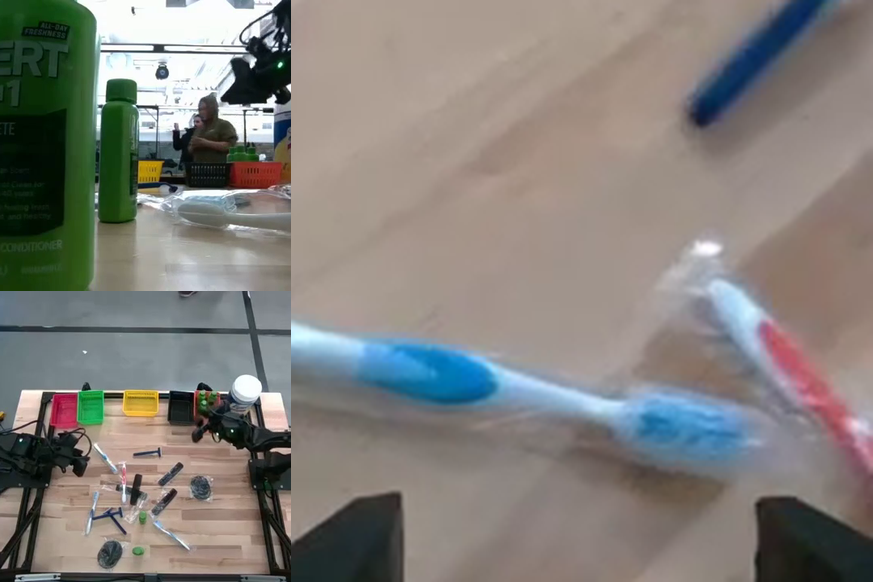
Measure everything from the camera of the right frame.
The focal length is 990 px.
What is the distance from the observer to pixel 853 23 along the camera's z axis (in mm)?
348

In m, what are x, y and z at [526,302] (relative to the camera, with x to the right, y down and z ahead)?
(-0.015, 0.004, 0.267)

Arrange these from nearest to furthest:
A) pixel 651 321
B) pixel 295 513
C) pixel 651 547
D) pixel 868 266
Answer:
pixel 295 513 < pixel 651 547 < pixel 651 321 < pixel 868 266

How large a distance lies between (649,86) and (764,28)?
4.4 centimetres

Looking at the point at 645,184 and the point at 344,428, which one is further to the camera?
the point at 645,184

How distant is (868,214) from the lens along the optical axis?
318 mm

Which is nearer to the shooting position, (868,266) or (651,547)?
(651,547)

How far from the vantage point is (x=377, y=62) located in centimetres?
28.1

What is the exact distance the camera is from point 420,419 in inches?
9.61

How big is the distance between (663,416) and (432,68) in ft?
0.39

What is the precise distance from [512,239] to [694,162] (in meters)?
0.07

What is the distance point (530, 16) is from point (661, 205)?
0.230 ft

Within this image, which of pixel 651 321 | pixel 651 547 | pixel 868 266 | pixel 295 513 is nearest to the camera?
pixel 295 513

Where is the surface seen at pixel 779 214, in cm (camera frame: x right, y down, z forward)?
(5.8, -2.2, 30.7)

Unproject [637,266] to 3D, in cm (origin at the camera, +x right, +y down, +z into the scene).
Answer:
(1.5, -0.6, 28.3)

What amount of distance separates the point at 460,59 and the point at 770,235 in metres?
0.10

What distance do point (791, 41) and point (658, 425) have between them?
144 millimetres

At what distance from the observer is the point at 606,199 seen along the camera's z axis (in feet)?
0.95

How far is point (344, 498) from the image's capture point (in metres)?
0.23

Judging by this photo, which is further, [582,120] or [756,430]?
[582,120]

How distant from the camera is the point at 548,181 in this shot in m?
0.28

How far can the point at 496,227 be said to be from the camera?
273 millimetres

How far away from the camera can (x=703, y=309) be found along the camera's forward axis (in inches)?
11.15
